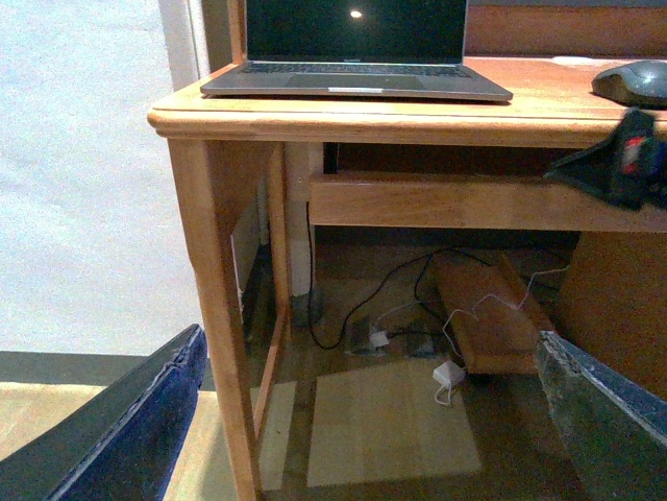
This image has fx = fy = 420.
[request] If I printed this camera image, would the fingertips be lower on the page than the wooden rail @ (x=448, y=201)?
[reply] yes
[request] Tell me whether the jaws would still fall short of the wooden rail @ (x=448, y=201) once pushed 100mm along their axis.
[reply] yes
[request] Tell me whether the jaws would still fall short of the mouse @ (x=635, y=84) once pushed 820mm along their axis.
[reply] no
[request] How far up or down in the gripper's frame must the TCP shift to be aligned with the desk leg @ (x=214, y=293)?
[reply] down: 211mm
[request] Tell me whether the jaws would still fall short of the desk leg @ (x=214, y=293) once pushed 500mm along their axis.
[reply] no
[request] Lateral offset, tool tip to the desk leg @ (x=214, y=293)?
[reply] left: 147mm
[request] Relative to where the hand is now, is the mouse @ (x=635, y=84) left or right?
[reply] right
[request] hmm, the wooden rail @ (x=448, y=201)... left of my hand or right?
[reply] right
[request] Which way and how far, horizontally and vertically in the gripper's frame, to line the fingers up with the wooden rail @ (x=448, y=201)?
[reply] right: 99mm, down: 80mm
